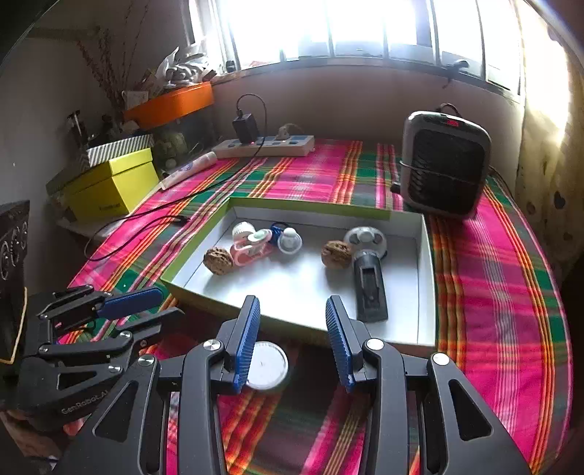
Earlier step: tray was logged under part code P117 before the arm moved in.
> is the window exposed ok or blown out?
It's blown out to nearly plain white.
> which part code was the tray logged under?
P117
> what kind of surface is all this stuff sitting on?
A table covered with a colourful striped cloth, mostly red and pink with green.
> Is the point at (266, 365) set back farther from the camera than the surface at (458, 122)?
No
> What margin of depth does the surface at (359, 56) have over the surface at (209, 313) (cm)? Round it.
About 22 cm
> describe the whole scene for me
A shallow white tray with a green rim holds pinecones, a dark remote-like object and some small pale items, on a table with a striped cloth. Black gripper parts reach in from the bottom and left, and a dark speaker-like box stands behind the tray on the right. There's a bright window at the back, with a yellow box and an orange container off to the left.
